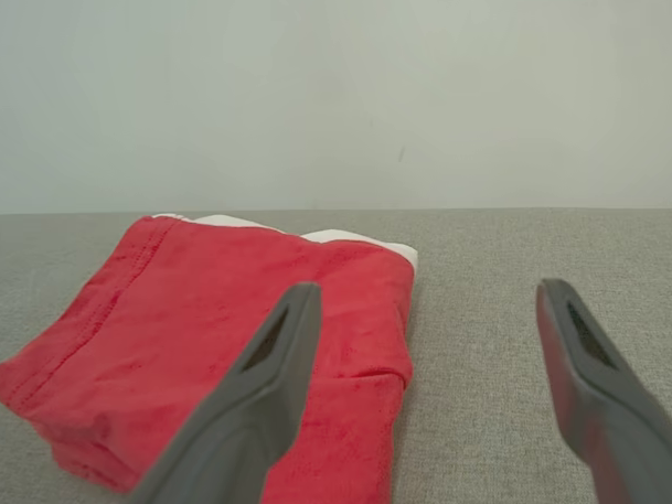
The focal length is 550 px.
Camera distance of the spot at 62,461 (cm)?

It's about 24.5 centimetres away.

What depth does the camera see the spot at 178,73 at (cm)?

Its depth is about 67.0 centimetres.

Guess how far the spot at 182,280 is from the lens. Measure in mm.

286 millimetres or so.

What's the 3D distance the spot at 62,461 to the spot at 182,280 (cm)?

I get 9.0 centimetres.

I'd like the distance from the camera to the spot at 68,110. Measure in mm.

743 millimetres from the camera.

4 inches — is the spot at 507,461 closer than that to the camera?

no

